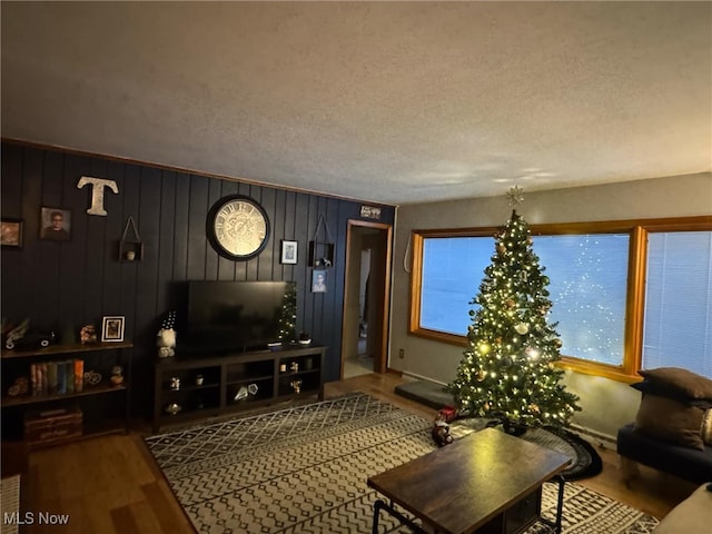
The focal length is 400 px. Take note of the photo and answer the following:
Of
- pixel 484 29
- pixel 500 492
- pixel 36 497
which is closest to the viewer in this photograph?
pixel 484 29

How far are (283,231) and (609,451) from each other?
385cm

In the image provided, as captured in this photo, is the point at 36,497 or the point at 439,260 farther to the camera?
the point at 439,260

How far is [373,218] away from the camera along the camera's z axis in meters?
5.44

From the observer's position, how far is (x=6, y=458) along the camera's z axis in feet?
7.47

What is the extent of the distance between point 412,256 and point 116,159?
3594 millimetres

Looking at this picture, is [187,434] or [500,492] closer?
[500,492]

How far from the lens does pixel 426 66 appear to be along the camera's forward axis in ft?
5.59

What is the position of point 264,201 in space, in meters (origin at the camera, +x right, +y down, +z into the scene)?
(-1.02, -0.73, 4.41)

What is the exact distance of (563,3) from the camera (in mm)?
1279

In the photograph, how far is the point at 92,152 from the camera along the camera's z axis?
11.0 feet

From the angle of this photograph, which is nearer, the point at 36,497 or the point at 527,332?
the point at 36,497

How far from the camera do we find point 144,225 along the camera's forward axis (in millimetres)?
3688

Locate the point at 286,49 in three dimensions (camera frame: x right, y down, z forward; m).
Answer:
(-0.28, -0.89, 1.62)

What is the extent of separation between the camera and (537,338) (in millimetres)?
3473

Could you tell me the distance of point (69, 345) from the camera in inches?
126

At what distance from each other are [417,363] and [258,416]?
7.52ft

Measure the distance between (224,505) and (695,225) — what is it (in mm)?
4066

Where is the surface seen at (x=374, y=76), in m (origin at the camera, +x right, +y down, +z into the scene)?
(0.08, -0.87, 1.81)

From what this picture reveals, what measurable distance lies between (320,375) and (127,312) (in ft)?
6.66

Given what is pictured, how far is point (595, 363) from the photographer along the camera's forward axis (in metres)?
3.77

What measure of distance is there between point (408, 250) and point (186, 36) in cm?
424

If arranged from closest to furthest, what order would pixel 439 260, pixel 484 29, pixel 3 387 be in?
1. pixel 484 29
2. pixel 3 387
3. pixel 439 260
